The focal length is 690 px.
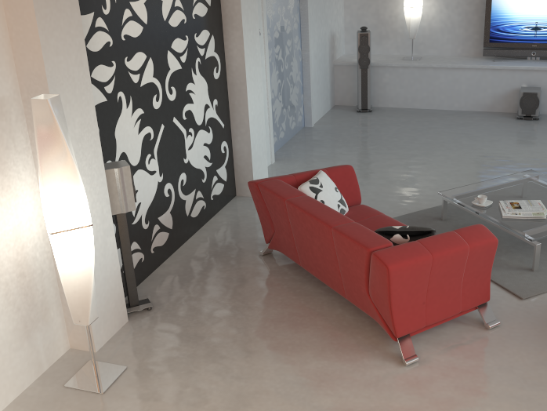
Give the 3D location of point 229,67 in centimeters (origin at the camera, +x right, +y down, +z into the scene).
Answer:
(-42, -130, 660)

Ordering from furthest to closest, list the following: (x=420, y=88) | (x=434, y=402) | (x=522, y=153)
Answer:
(x=420, y=88) → (x=522, y=153) → (x=434, y=402)

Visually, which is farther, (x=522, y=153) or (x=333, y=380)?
(x=522, y=153)

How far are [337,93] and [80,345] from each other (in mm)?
6500

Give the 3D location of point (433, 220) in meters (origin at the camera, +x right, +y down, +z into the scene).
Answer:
(1.45, 0.13, 6.25)

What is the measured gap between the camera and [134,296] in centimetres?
506

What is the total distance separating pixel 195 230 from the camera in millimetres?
6309

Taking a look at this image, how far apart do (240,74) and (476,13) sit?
4.65 m

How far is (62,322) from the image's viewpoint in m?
4.60

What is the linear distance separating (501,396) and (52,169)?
2813 millimetres

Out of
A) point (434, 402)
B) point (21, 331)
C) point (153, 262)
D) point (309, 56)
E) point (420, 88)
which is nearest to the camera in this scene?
point (434, 402)

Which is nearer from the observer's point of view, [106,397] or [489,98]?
[106,397]

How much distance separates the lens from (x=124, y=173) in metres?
4.68

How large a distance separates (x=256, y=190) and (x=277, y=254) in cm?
71

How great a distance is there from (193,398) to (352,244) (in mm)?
1328

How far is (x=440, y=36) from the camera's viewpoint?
9.96m

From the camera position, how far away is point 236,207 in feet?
22.4

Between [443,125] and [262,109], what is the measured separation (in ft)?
10.2

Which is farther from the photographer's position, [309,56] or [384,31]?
[384,31]

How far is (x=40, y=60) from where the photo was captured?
3917 mm

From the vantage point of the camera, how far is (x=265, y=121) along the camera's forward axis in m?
7.69

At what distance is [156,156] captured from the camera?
5543 millimetres

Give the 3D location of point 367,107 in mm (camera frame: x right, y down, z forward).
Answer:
(1340, -1394, 9795)
